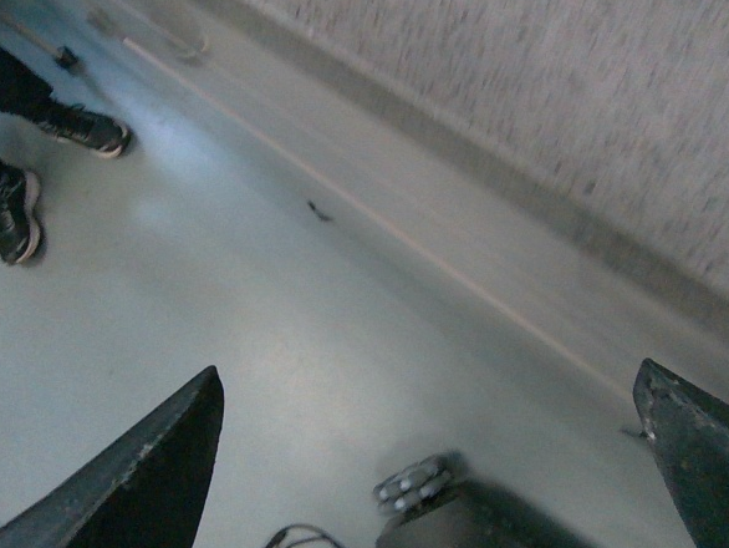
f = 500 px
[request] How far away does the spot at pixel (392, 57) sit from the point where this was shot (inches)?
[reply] The z-distance from the camera to the spot at pixel (392, 57) is 7.8in.
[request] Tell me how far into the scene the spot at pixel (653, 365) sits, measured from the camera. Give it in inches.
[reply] The camera sees the spot at pixel (653, 365) at a depth of 3.9in.
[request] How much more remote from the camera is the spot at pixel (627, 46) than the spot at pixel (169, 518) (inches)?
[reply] Measured from the camera, the spot at pixel (627, 46) sits behind the spot at pixel (169, 518) by 3.8in.
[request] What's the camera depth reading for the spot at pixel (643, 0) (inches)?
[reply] The estimated depth of the spot at pixel (643, 0) from the camera is 7.1in.
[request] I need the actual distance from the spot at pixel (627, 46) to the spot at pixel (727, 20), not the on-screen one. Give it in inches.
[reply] In the real scene, the spot at pixel (627, 46) and the spot at pixel (727, 20) are separated by 1.3in, point to point.
